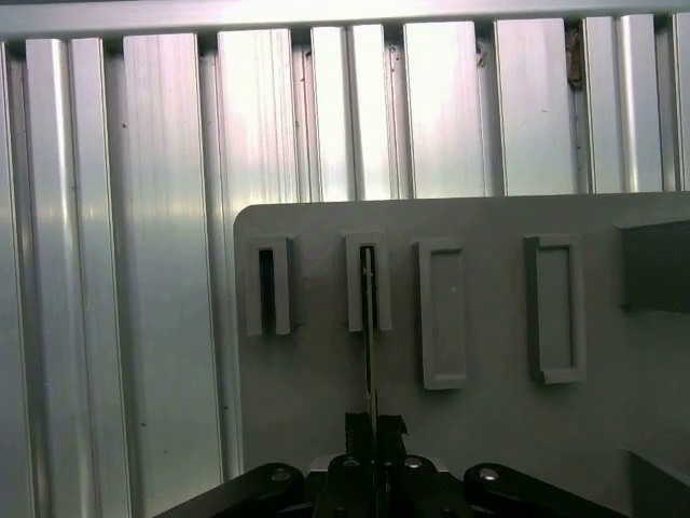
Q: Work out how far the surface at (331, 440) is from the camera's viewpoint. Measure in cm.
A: 17 cm
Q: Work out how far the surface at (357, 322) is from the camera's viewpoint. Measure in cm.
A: 16 cm
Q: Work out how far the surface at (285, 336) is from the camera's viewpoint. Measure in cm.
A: 17 cm
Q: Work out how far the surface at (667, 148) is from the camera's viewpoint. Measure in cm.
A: 19 cm
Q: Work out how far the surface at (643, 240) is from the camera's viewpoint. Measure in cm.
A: 16 cm
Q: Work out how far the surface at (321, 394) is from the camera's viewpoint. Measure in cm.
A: 17 cm
